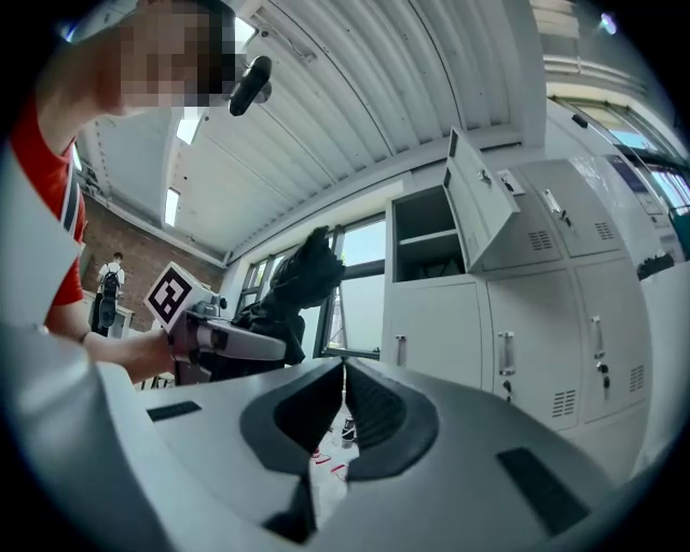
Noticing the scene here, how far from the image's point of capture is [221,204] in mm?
2224

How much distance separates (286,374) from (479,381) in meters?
0.473

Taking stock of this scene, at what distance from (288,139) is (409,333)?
77.54 inches

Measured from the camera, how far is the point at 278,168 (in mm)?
1680

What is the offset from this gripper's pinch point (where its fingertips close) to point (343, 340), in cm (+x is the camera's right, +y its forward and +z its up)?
(-1.8, 150.8, -62.2)

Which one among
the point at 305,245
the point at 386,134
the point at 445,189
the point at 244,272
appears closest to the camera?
the point at 305,245

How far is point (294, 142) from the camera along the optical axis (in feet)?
4.522

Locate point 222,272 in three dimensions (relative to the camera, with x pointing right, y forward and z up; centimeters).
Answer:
(-337.3, 384.6, 7.4)

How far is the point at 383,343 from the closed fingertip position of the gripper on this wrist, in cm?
42.6

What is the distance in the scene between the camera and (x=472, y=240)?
15.59 inches

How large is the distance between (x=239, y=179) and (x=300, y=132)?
44.50 inches

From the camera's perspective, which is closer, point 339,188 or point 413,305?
point 413,305

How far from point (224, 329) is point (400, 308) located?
463 mm

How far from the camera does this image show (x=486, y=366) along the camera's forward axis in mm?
298

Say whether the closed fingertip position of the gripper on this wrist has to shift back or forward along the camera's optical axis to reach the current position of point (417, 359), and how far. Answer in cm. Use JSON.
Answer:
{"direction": "forward", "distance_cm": 30.0}

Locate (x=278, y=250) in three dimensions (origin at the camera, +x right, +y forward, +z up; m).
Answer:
(-1.252, 2.895, 0.453)

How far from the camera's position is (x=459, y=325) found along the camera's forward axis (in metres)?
0.378

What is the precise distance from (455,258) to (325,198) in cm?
164.7

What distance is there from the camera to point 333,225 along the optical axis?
2126 millimetres

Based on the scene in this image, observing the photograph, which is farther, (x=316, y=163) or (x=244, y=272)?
(x=244, y=272)

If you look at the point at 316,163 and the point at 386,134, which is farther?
the point at 316,163

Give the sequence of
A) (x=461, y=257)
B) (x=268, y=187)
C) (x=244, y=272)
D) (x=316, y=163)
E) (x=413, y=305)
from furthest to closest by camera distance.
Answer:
(x=244, y=272) > (x=268, y=187) > (x=316, y=163) > (x=461, y=257) > (x=413, y=305)

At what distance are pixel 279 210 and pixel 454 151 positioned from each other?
2.468m

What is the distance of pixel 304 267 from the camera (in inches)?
7.75

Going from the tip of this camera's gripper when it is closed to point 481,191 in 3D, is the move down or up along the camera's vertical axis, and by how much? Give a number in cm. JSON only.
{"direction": "up", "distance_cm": 26.4}

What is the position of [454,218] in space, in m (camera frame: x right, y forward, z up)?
(0.382, 0.495, 0.200)

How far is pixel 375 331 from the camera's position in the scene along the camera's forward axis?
1.470 m
